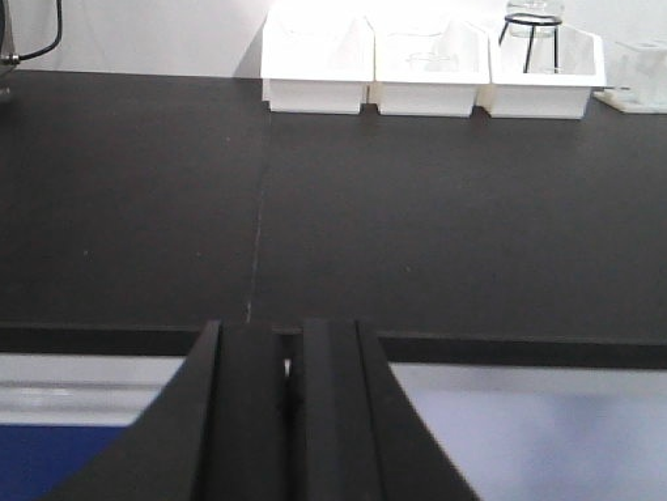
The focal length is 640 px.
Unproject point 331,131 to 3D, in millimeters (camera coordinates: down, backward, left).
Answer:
(-154, -829, 3)

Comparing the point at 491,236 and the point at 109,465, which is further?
the point at 491,236

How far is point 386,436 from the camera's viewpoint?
0.291 feet

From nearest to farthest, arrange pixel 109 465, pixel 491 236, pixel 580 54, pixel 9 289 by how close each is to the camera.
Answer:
pixel 109 465
pixel 9 289
pixel 491 236
pixel 580 54

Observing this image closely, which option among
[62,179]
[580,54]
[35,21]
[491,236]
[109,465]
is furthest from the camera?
[35,21]

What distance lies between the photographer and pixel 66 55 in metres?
1.036

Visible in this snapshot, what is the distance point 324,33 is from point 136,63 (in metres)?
0.320

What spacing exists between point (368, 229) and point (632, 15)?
2.500 feet

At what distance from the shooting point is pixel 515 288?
507 mm

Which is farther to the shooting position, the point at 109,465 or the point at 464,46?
the point at 464,46

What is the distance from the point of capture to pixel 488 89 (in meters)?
0.912

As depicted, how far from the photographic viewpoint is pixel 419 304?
47.7 cm

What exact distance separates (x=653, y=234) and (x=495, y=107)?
14.48 inches

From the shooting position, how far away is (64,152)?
0.708 m

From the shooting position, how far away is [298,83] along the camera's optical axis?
872 mm

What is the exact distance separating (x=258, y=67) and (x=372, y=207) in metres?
0.547

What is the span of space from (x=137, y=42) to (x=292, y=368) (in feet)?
3.434

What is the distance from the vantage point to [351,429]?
0.090 m

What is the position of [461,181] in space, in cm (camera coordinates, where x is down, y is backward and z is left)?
(-7.4, -69.5, -13.5)

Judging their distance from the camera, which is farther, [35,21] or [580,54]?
[35,21]

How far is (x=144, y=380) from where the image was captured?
457mm

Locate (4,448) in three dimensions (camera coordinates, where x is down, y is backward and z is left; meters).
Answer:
(0.153, -0.501, 0.254)

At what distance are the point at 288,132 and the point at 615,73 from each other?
577 millimetres
